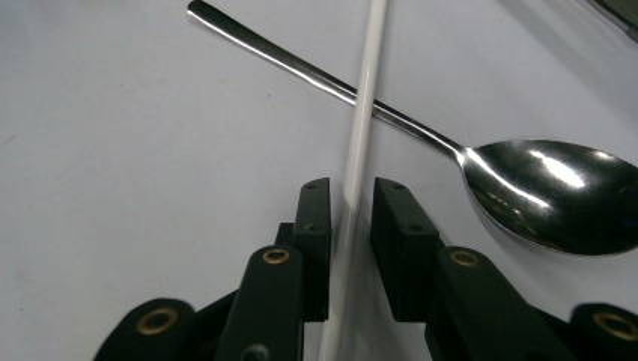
Question: For this image, determine the depth of the spoon at (542, 193).
Answer: 9.7 cm

Question: I'm trying to tell which is farther from the camera, the stick at (369, 91) or the surface at (434, 274).
Answer: The stick at (369, 91)

Question: Depth of the surface at (363, 241) from the viewer?
Answer: 9.3 cm

Question: I need to know which is nearer the camera, the surface at (336, 71) or the surface at (339, 298).
Answer: The surface at (339, 298)

